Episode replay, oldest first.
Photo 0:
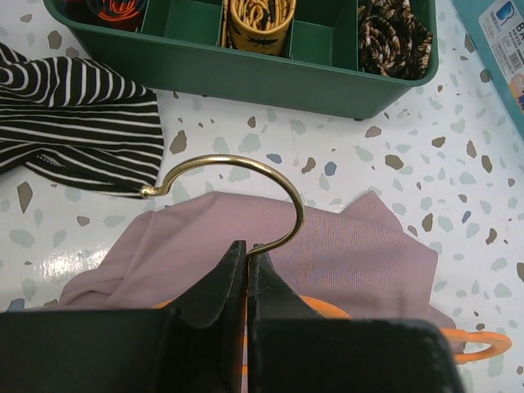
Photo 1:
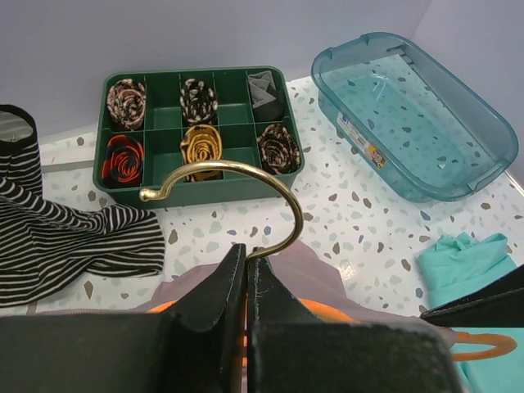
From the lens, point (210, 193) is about 492 millimeters away.
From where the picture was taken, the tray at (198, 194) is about 489 millimeters away.
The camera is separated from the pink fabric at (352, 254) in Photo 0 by 300 millimeters.
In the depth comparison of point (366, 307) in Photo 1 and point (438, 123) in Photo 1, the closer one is point (366, 307) in Photo 1.
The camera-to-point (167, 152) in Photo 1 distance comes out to 564 millimeters.
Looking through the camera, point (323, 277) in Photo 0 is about 295 millimeters away.
